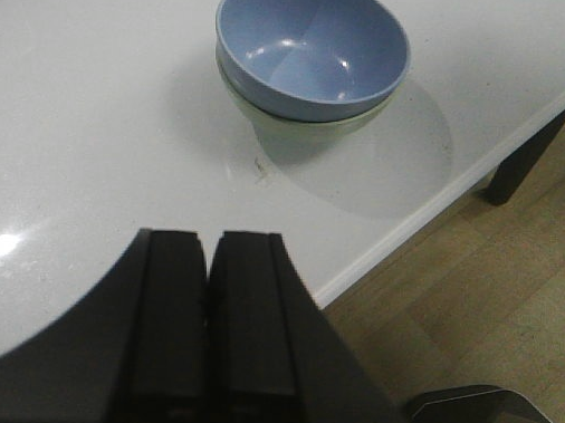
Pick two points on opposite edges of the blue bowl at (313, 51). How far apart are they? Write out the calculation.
Actual span ≈ 13.2 cm
Edge pixels: (217, 46), (408, 46)
Span in the image = 408 - 217 = 191 px
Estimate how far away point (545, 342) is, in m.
1.07
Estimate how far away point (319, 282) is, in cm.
35.3
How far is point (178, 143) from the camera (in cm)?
41.6
